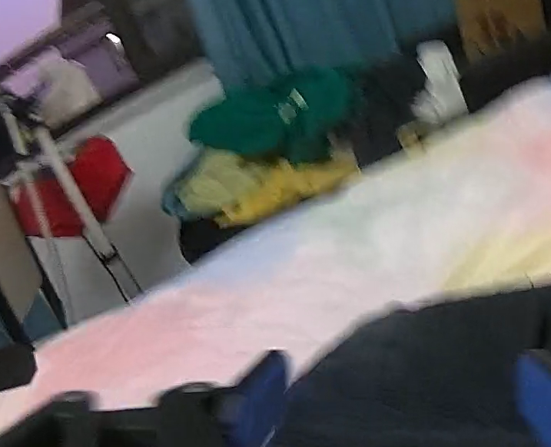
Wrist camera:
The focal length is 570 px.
Taking depth into account, what's the distance between the point at 8,302 and the point at 396,111? Report lengths in centimetres. No need to be exact. Write numbers in words.
=> One hundred twenty-two centimetres.
Which is nearer to us in this shot, the point at 35,176 or the point at 381,233?
=> The point at 381,233.
Estimate how far from the lens the point at 124,354 is. Report lengths in centimetres. No need to be exact. Write numbers in words.
=> Ninety-one centimetres.
